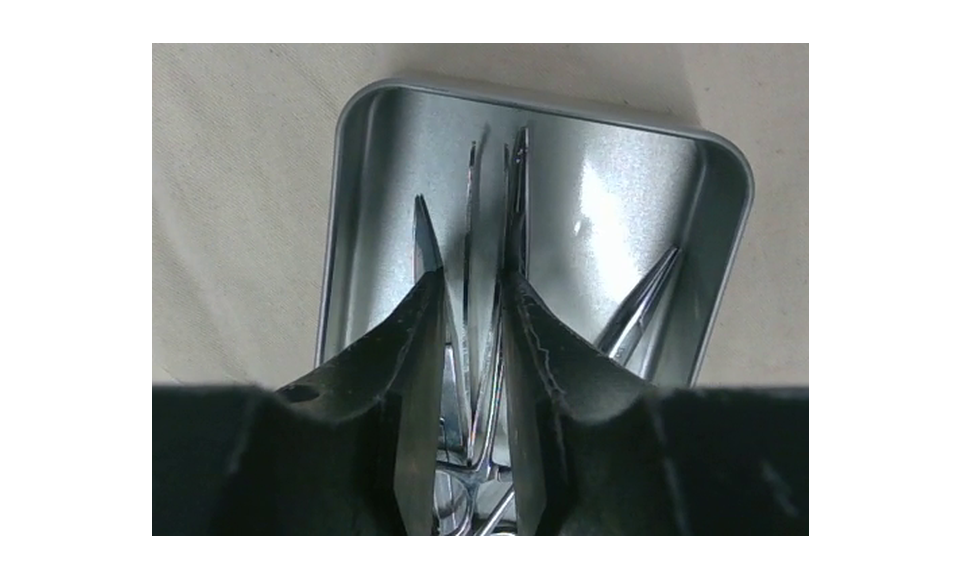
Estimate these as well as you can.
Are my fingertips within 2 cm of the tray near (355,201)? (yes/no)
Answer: No.
